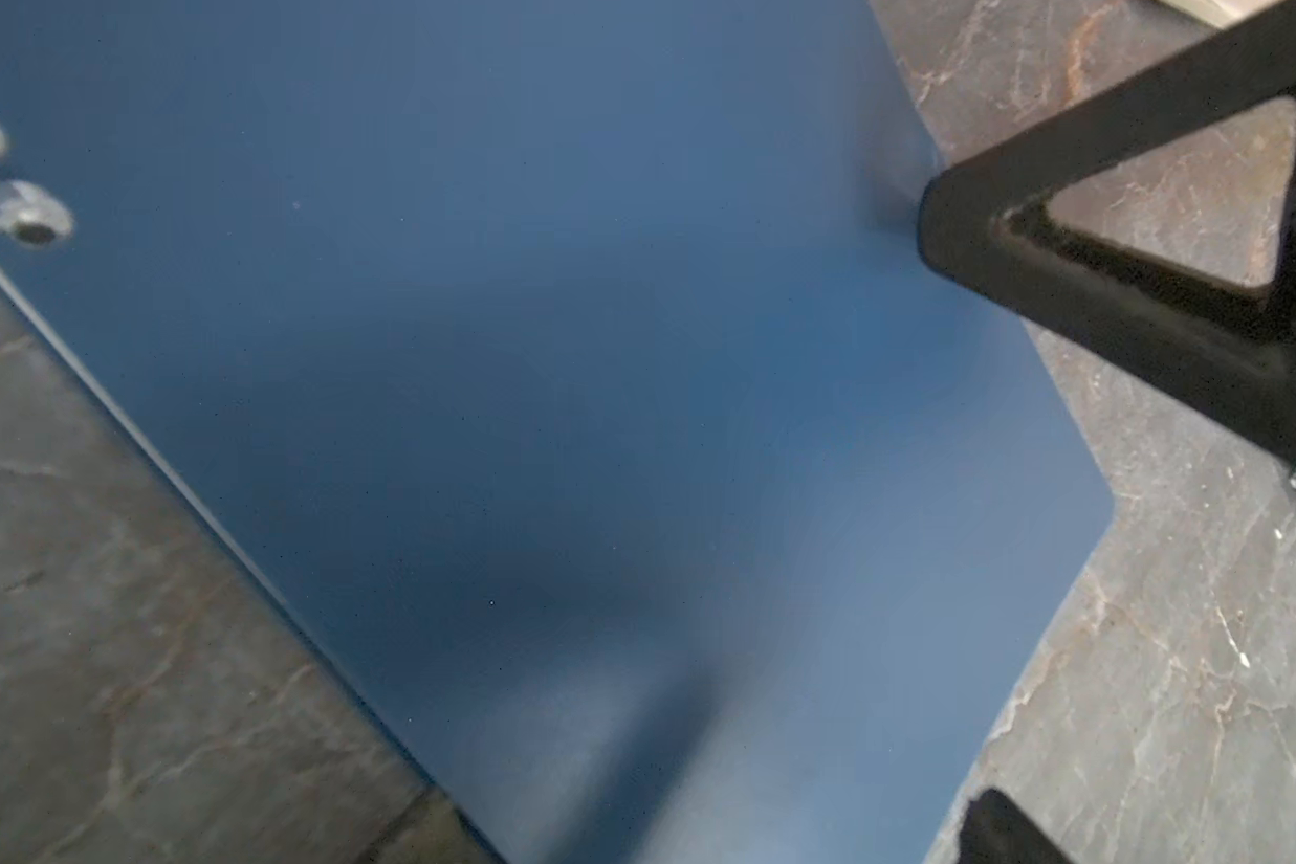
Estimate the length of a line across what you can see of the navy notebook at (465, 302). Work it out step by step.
True span ≈ 15.3 cm
Endpoints: (167, 473), (892, 58)
Span in pixels = sqrt((892 - 167)^2 + (473 - 58)^2) = 835 px
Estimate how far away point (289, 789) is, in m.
0.088
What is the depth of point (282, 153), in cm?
9.4
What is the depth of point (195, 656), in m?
0.085
